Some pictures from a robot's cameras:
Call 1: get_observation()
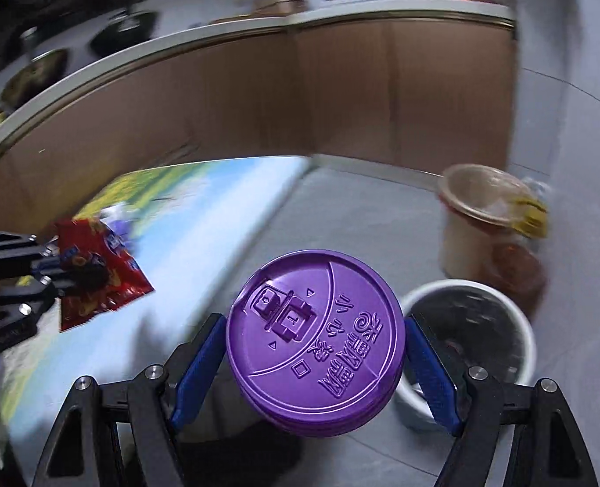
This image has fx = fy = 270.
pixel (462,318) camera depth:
42.7 cm
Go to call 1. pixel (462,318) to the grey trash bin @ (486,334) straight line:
6.0 cm
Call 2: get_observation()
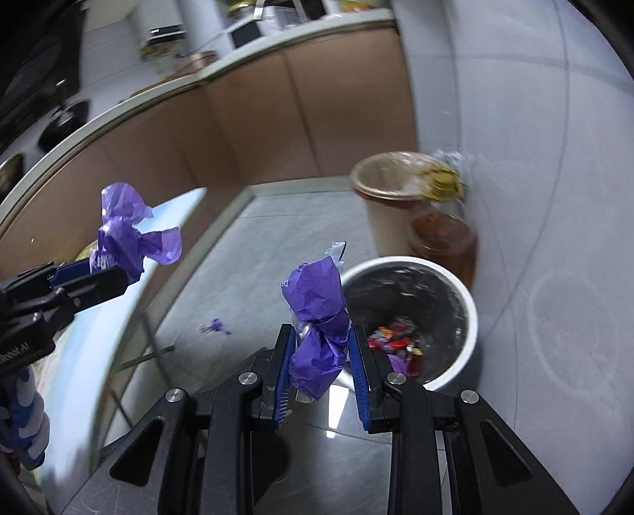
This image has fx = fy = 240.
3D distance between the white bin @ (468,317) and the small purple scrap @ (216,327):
74.2 cm
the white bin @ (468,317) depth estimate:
31.4 cm
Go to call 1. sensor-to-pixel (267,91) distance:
98.8 cm
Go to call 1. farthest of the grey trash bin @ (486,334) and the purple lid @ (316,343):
the grey trash bin
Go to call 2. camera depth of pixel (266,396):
7.3 cm
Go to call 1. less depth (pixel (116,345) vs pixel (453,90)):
pixel (116,345)
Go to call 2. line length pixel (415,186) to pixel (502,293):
41.4 cm
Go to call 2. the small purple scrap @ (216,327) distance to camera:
76.5 cm
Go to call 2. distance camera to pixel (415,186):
62.0 cm
